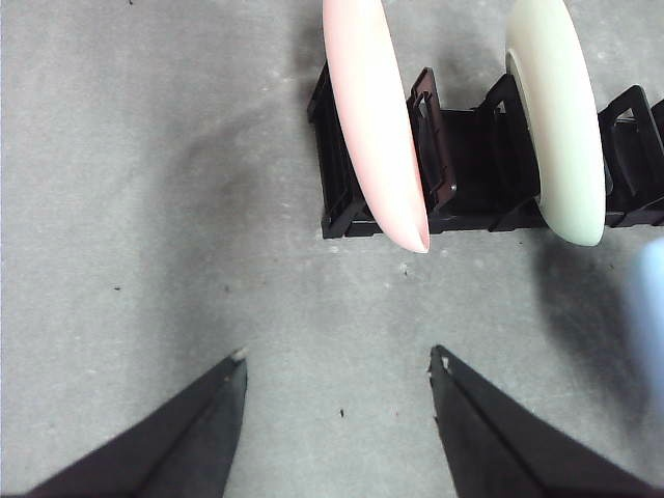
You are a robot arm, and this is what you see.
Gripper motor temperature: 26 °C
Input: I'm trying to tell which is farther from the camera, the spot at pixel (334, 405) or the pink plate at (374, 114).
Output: the spot at pixel (334, 405)
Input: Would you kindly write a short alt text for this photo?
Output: Pastel-coloured dishes stand upright in a black rack on a grey surface, seen from above a robot gripper.
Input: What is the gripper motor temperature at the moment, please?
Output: The gripper motor temperature is 26 °C.
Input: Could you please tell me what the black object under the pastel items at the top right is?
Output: A black dish rack
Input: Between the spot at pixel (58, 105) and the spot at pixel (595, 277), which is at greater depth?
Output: the spot at pixel (595, 277)
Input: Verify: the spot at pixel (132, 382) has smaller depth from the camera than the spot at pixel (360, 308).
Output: yes
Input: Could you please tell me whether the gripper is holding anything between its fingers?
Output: No, there is nothing between the gripper's fingers.
